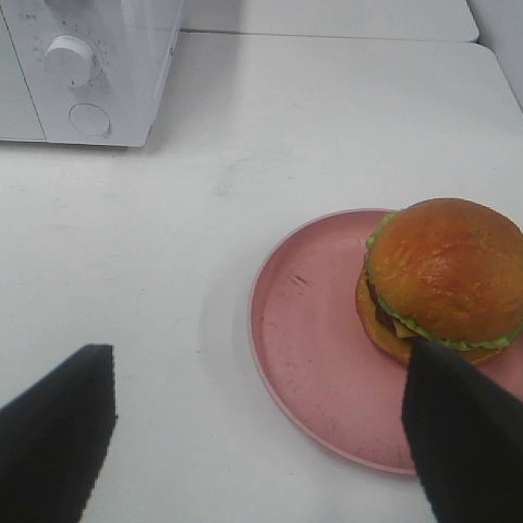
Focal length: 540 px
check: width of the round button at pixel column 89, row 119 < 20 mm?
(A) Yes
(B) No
B
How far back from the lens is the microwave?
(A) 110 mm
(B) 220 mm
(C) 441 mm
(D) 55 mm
C
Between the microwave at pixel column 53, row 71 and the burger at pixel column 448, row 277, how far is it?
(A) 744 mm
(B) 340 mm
B
